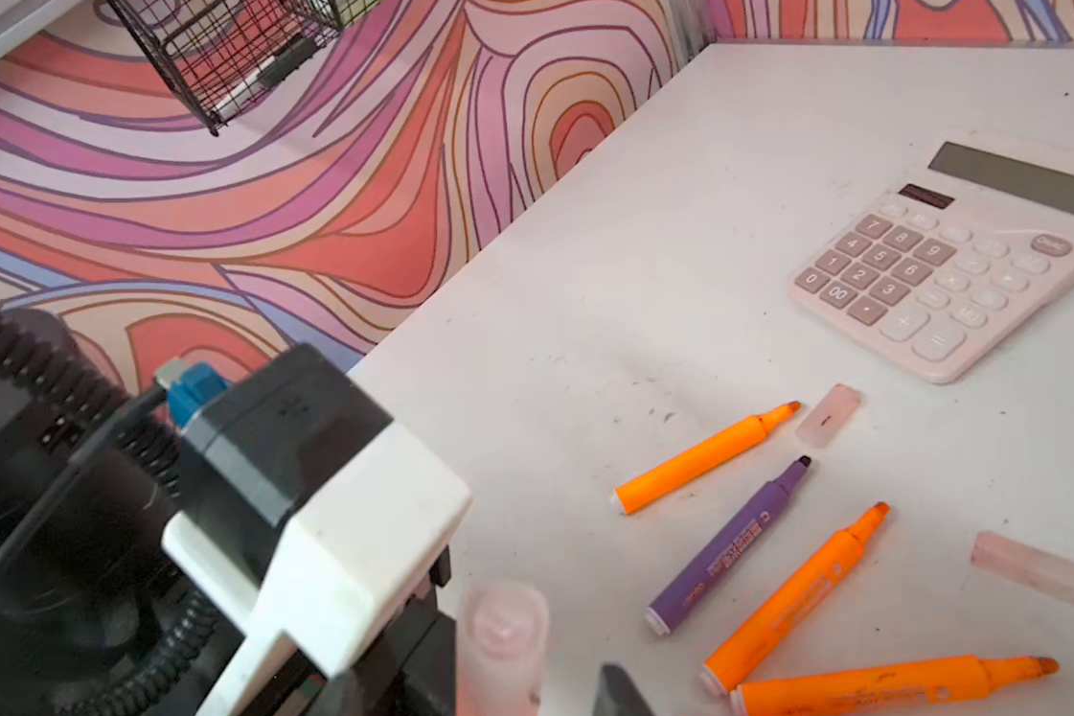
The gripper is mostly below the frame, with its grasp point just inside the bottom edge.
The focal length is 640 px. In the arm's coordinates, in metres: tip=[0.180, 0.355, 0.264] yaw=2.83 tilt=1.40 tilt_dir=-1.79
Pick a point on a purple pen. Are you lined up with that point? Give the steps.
Purple pen: at (728, 549)
Where the gripper would land if lowered vertically: below the picture
Error right in the picture ~ 0.042 m
Error up in the picture ~ 0.157 m
Picture right, in the arm's axes = (cos(yaw), sin(yaw)) = (cos(2.83), sin(2.83)) = (-0.952, 0.307)
Picture up, in the arm's axes = (-sin(yaw), cos(yaw)) = (-0.307, -0.952)
Move = error right * picture right + error up * picture up = 0.042 * (-0.952, 0.307) + 0.157 * (-0.307, -0.952) = (-0.088, -0.137) m
Goal = tip + move = (0.180, 0.355) + (-0.088, -0.137) = (0.092, 0.218) m
Distance to move = sqrt((-0.088)**2 + (-0.137)**2) = 0.163 m
Lined up (within 0.02 m)? 0.163 >= 0.02, so no
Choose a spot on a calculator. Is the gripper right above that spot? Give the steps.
Calculator: at (966, 250)
Where the gripper would land if lowered vertically: below the picture
Error right in the picture ~ 0.225 m
Error up in the picture ~ 0.280 m
Picture right, in the arm's axes = (cos(yaw), sin(yaw)) = (cos(2.83), sin(2.83)) = (-0.952, 0.307)
Picture up, in the arm's axes = (-sin(yaw), cos(yaw)) = (-0.307, -0.952)
Move = error right * picture right + error up * picture up = 0.225 * (-0.952, 0.307) + 0.280 * (-0.307, -0.952) = (-0.300, -0.197) m
Goal = tip + move = (0.180, 0.355) + (-0.300, -0.197) = (-0.120, 0.158) m
Distance to move = sqrt((-0.300)**2 + (-0.197)**2) = 0.359 m
Lined up (within 0.02 m)? 0.359 >= 0.02, so no
